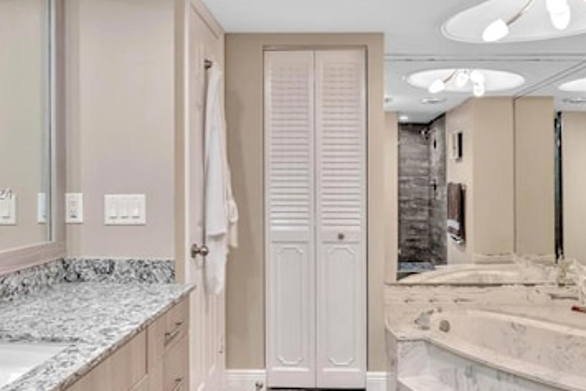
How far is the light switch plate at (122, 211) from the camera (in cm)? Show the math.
Edge pixels: (103, 209), (145, 209)
True size ~ 18.9 cm
Size in the image = 145 - 103 = 42 px
Focal length ~ 520 px
Distance from the camera = focal length * true size / size in the image = 520 * 18.9 / 42 = 234.0 cm
